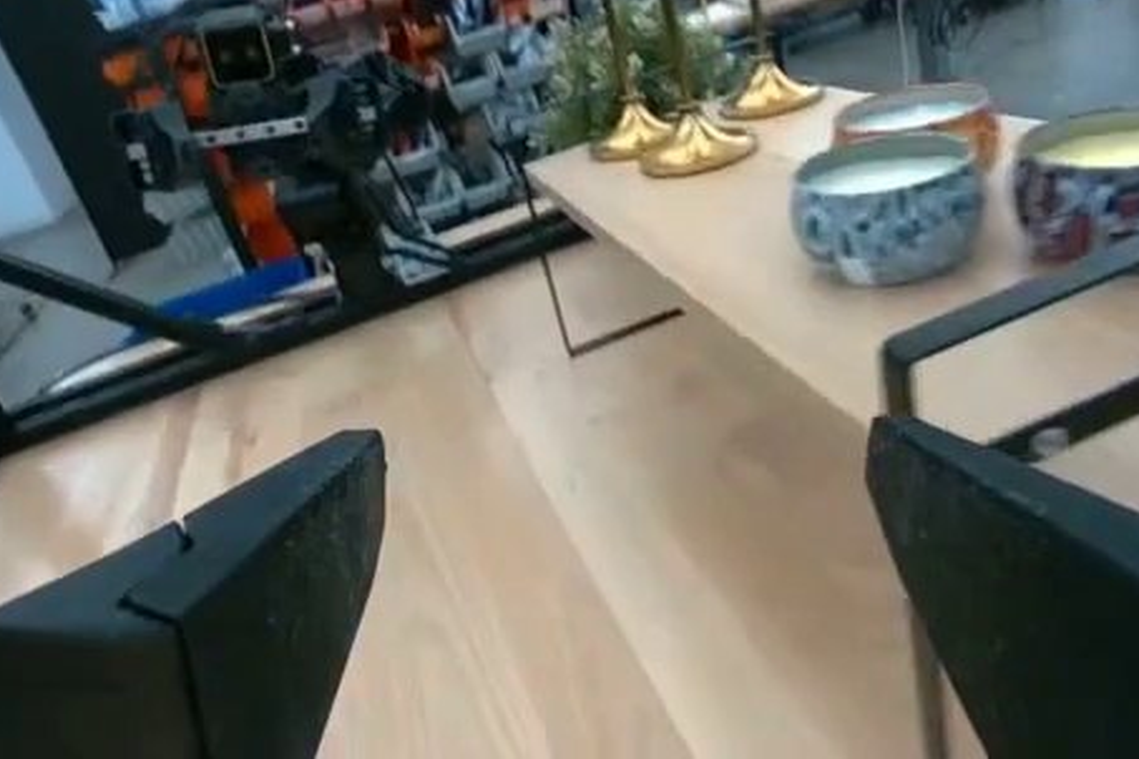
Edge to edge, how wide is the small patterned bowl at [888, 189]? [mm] Roughly 58 mm
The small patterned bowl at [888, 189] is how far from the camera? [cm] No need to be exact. Roughly 25 cm
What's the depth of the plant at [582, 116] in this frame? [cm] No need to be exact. Roughly 67 cm
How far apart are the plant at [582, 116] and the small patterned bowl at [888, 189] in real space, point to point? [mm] Roughly 441 mm
